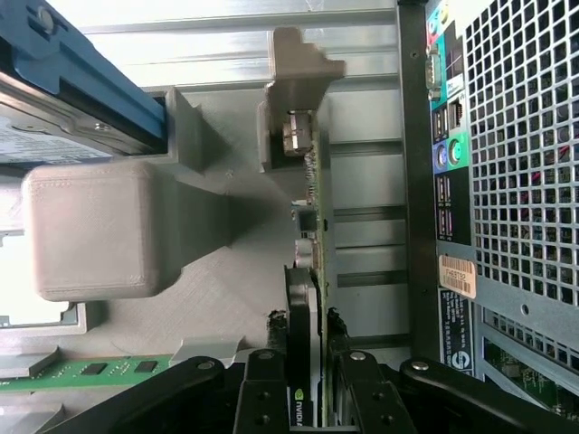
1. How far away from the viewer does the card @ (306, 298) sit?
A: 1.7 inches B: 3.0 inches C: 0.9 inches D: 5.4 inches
D
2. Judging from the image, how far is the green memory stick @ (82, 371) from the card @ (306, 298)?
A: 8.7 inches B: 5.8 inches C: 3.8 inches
B
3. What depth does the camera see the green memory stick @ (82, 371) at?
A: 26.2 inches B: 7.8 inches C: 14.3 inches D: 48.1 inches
B
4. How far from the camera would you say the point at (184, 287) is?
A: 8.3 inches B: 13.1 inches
A
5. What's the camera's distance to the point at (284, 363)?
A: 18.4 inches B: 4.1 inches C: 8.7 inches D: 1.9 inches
B
